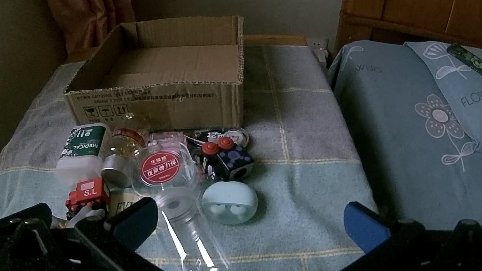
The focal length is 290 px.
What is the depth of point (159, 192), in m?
0.281
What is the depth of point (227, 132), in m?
0.385
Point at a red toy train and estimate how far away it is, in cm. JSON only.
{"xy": [87, 197], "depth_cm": 28.4}
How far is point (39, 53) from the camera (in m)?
0.641
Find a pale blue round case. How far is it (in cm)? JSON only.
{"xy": [228, 202], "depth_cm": 29.7}
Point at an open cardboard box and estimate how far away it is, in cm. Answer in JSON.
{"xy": [157, 98], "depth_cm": 35.4}
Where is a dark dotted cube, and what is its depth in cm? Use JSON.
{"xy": [232, 164], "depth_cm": 32.2}
